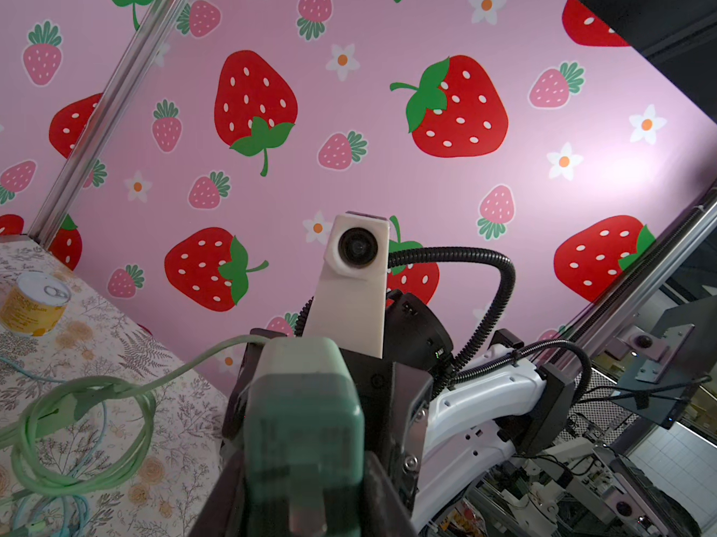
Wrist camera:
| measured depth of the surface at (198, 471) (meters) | 0.525 |
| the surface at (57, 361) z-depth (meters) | 0.483 |
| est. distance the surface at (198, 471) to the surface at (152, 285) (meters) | 0.391 |
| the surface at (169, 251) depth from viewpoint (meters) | 0.726 |
